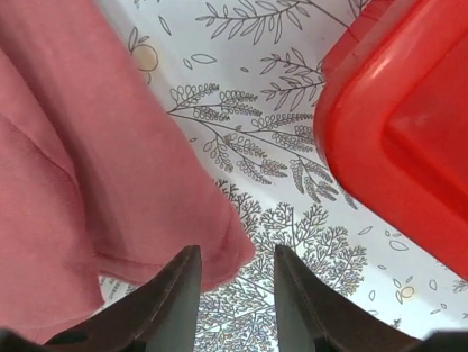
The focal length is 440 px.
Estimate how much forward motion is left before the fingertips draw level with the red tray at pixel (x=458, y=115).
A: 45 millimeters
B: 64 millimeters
B
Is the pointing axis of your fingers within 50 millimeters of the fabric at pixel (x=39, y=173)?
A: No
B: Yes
A
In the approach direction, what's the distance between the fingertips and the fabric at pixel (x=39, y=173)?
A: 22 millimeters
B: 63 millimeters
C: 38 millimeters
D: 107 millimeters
A
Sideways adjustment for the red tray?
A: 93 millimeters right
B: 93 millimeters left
A
